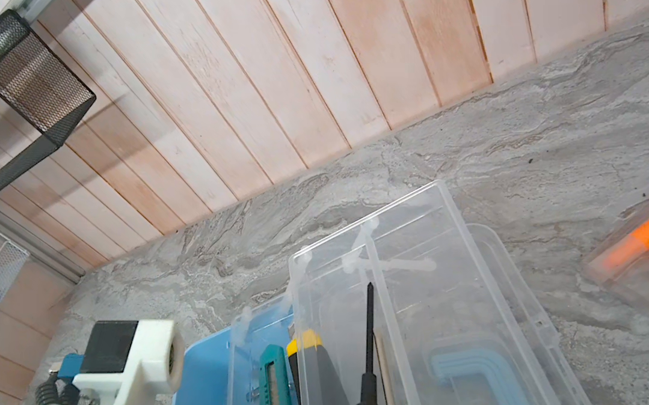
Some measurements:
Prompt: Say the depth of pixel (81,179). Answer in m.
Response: 0.715

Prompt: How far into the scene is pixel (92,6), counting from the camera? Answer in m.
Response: 0.526

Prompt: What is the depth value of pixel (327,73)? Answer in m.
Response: 0.569

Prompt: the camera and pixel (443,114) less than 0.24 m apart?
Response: nope

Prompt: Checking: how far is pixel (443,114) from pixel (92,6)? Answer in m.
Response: 0.474

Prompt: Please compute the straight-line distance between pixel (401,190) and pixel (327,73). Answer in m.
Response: 0.189

